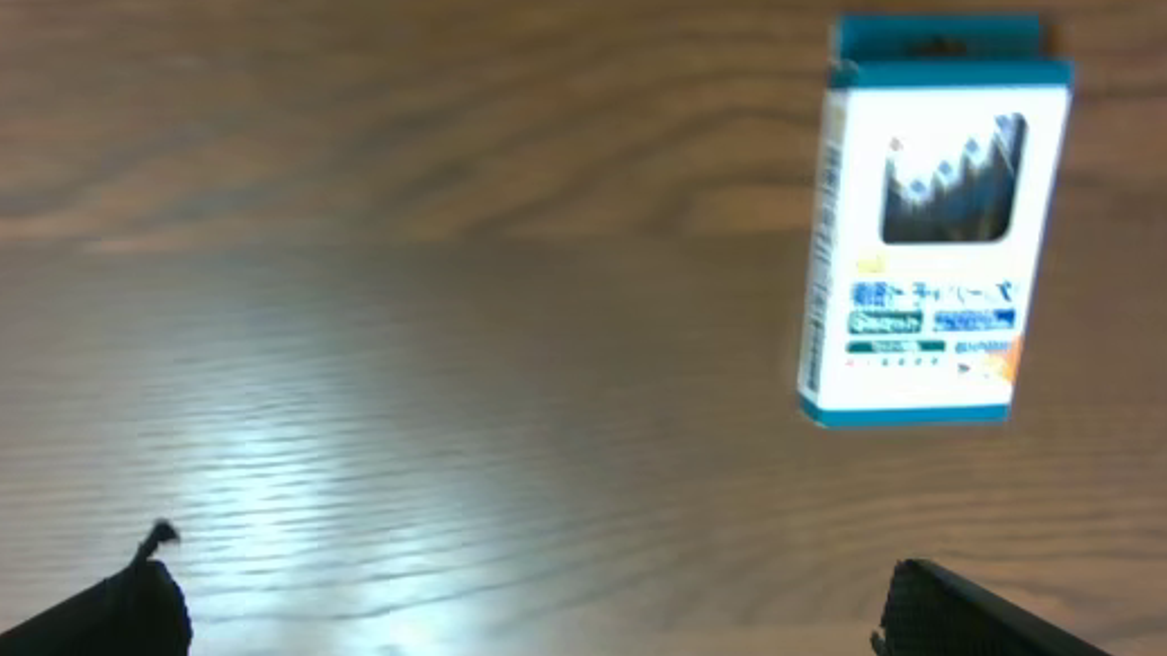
Based on the photo, the length of the small blue-and-white screwdriver-set box is estimated at 5.8 inches.
The span of the small blue-and-white screwdriver-set box from edge to edge is 3.1 inches.
